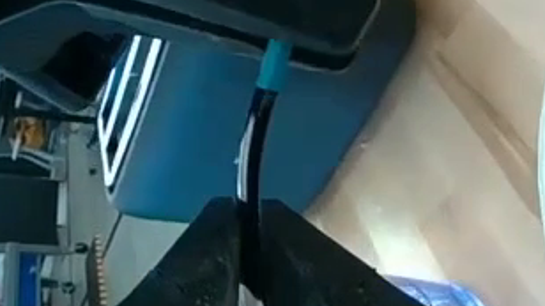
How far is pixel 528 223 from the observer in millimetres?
335

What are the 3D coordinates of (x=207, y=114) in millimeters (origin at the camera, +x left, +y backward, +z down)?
(45, -388, -27)

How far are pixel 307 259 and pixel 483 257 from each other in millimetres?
304

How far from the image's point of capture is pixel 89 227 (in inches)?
183.33

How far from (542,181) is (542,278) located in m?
0.05

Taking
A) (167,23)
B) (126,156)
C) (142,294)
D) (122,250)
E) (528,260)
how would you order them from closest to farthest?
(142,294) < (167,23) < (528,260) < (126,156) < (122,250)

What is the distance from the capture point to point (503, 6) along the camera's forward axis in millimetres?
360

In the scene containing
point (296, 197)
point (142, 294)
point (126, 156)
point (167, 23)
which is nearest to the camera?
point (142, 294)

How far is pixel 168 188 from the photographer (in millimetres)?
427

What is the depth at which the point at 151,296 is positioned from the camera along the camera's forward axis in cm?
6.7

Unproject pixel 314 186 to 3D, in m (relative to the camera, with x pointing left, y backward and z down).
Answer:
(-0.032, -0.479, 0.027)

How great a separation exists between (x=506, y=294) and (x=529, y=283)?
0.02 metres

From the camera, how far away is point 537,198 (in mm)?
332

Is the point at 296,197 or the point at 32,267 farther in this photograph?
the point at 32,267

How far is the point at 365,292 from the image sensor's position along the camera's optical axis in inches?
2.82

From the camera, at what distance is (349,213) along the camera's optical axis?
467 millimetres

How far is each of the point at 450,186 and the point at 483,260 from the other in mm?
50

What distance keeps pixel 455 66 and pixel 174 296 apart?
0.35 m

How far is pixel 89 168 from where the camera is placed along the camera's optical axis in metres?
4.87

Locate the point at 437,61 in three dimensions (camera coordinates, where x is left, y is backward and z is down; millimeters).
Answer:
(-109, -401, -62)

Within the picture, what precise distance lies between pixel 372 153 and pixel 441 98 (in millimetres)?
75

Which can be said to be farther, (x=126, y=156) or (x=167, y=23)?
(x=126, y=156)

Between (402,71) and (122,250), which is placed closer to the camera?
(402,71)
